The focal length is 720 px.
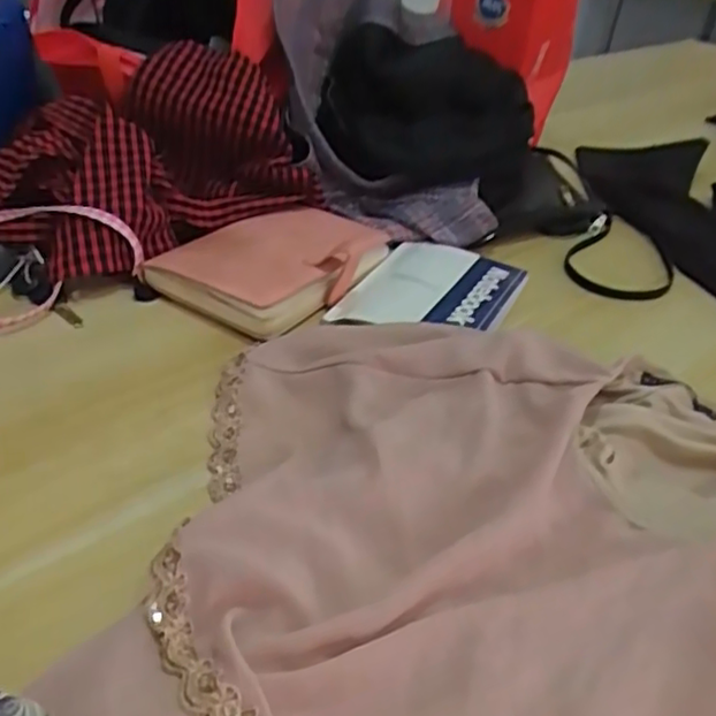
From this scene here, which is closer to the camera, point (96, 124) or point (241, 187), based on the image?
point (96, 124)

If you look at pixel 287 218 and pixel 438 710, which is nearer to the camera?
pixel 438 710

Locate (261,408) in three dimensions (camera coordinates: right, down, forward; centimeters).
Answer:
(-7.0, 3.7, 52.8)

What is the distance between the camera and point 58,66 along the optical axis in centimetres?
74.4

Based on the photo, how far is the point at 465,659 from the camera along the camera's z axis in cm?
35.7

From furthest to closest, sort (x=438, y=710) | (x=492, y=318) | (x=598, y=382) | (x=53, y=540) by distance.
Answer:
(x=492, y=318) → (x=598, y=382) → (x=53, y=540) → (x=438, y=710)

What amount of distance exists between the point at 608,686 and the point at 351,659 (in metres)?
0.13

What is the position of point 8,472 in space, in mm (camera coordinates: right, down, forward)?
(-224, 73, 464)

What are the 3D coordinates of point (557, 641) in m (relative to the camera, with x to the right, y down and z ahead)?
(0.103, 0.146, 0.373)

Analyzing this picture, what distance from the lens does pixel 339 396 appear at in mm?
529

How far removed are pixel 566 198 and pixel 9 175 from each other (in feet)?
2.03

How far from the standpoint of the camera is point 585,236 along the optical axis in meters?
0.85

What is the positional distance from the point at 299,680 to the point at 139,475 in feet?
0.62

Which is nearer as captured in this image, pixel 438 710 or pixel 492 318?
pixel 438 710

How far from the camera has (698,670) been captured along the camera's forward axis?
1.197 ft

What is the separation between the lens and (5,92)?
2.495 feet

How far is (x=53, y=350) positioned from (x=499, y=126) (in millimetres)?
505

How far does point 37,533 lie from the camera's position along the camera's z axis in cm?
42.5

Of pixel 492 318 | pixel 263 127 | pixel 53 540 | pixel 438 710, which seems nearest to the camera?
pixel 438 710

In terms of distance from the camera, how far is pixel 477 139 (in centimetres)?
77.9

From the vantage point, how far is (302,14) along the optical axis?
78.5 cm

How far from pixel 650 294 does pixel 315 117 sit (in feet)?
1.33

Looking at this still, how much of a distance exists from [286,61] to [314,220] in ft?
0.63
